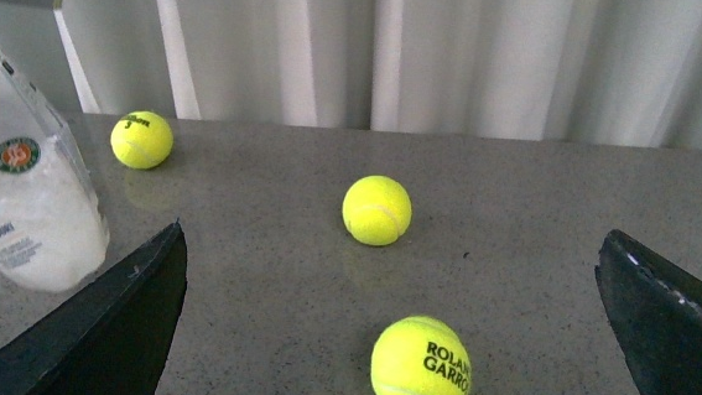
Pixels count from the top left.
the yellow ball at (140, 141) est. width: 6.9 cm
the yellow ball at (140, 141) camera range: 57.0 cm
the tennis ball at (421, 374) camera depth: 30.4 cm
